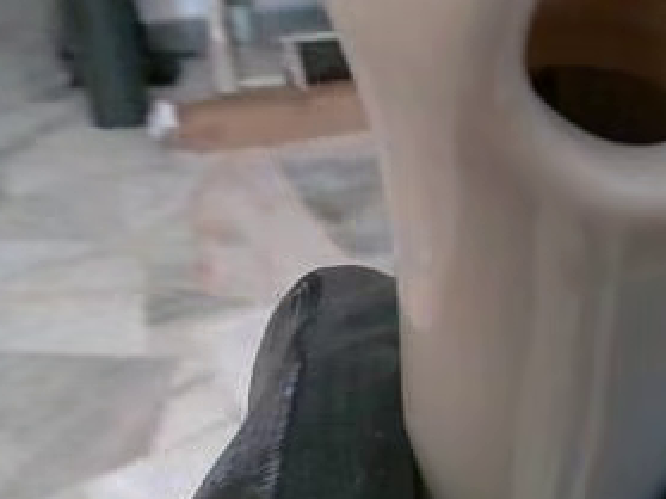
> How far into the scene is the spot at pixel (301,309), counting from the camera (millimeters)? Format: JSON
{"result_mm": 86}
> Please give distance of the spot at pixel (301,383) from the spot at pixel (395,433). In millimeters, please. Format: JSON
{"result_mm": 8}
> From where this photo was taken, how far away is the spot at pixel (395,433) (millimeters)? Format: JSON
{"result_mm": 71}
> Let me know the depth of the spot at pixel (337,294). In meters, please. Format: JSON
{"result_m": 0.085}
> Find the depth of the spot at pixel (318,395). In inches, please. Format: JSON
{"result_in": 2.9}
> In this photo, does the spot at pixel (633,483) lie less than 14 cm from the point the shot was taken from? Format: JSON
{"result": true}
